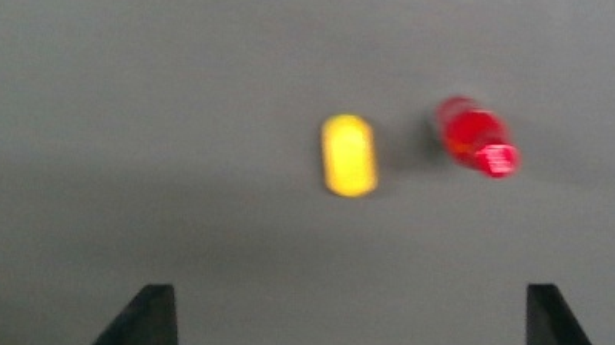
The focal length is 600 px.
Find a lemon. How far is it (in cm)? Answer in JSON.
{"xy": [349, 154], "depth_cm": 55.4}
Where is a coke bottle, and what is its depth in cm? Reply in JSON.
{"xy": [473, 136], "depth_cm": 45.8}
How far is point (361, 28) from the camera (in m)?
0.587
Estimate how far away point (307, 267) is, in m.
0.611
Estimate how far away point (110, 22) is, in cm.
57.5
